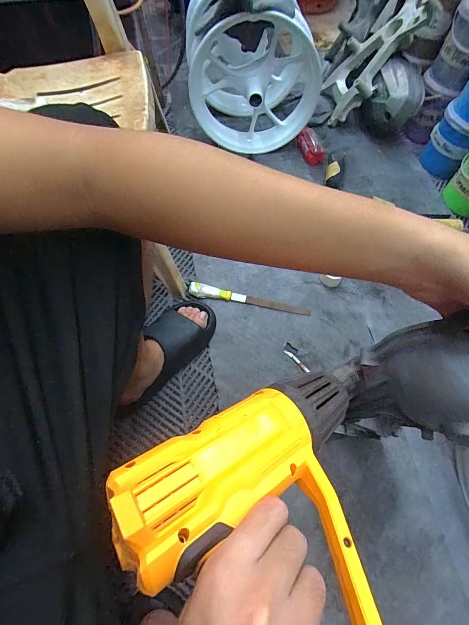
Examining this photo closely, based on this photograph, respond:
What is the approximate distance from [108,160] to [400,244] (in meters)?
0.198

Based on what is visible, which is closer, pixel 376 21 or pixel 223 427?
pixel 223 427

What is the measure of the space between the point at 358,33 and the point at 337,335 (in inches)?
38.78

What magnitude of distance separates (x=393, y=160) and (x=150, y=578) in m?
1.165

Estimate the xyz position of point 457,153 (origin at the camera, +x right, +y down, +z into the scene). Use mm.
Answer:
(659, -470, 821)

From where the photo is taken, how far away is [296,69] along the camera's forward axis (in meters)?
0.849

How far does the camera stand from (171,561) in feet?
0.571

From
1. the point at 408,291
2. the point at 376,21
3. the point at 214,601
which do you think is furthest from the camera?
the point at 376,21

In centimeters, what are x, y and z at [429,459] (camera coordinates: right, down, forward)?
(39.5, 29.6, 59.3)

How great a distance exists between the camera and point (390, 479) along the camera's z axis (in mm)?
578

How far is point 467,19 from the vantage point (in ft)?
2.299

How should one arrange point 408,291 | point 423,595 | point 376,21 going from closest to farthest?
1. point 408,291
2. point 423,595
3. point 376,21

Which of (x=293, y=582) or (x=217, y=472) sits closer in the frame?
(x=293, y=582)

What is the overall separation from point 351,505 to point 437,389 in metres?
0.425

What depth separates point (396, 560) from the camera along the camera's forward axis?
0.529 m

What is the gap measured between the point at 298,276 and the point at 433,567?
0.624 m

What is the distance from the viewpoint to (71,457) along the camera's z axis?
254 millimetres

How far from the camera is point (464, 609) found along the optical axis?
0.500m

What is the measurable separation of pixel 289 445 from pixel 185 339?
1.466 ft

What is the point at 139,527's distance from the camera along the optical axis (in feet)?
0.545

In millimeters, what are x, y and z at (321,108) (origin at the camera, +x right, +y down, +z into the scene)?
(332, -775, 1068)

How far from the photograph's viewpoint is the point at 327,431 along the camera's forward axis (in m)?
0.259

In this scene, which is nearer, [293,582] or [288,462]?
[293,582]
